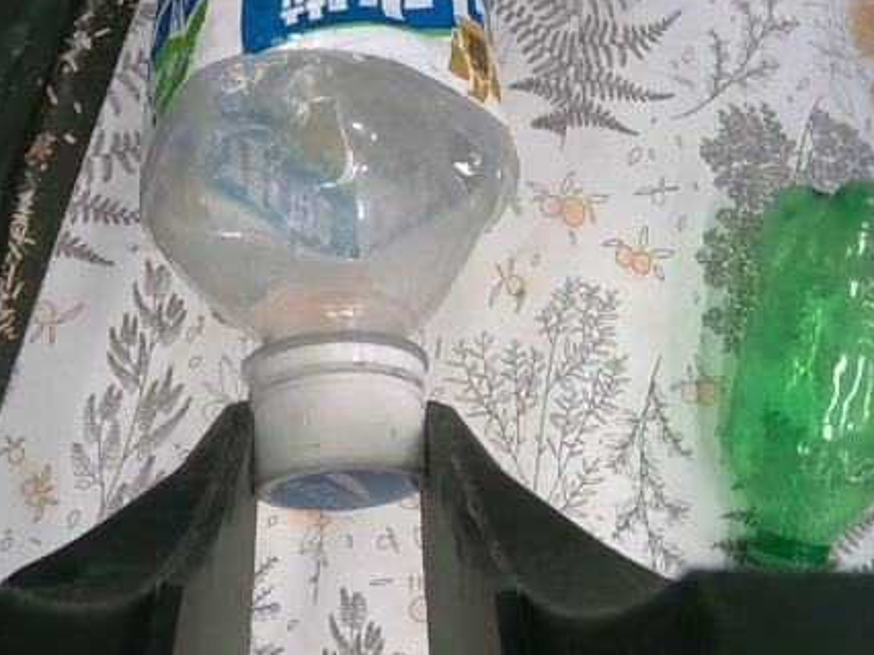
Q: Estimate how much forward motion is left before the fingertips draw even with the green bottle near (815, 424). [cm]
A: 7.7 centimetres.
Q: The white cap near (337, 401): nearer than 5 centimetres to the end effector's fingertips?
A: Yes.
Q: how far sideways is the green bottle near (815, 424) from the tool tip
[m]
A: Right 0.169 metres.
